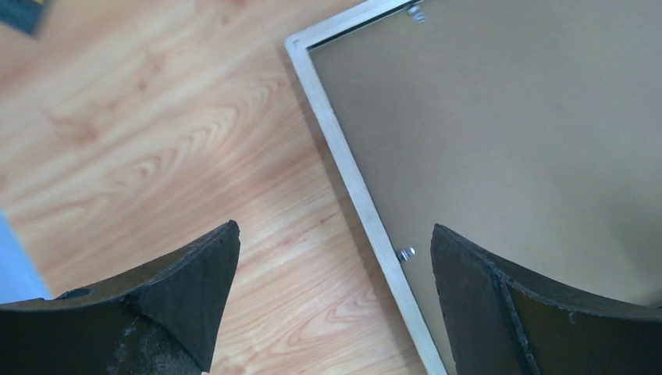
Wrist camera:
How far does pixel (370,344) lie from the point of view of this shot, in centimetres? 31.3 centimetres
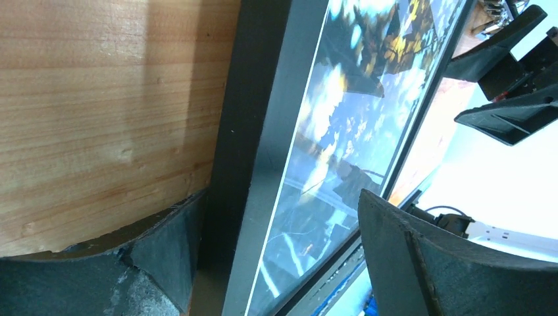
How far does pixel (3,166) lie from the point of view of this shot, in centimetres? 8.1 centimetres
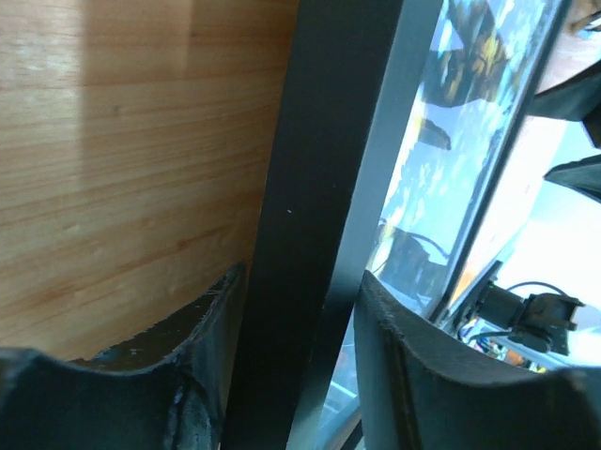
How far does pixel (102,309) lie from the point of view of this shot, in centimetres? 11.1 centimetres
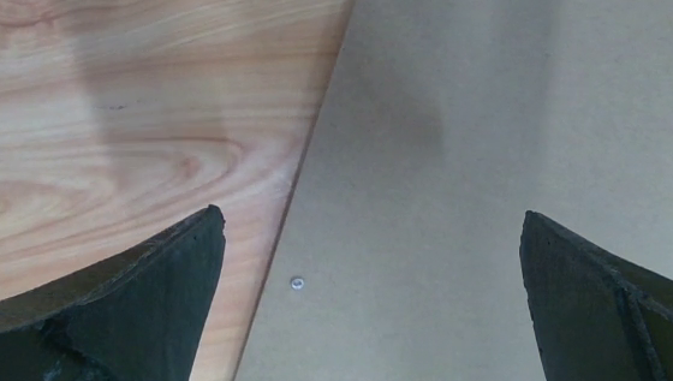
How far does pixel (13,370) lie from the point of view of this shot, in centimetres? 6.6 centimetres
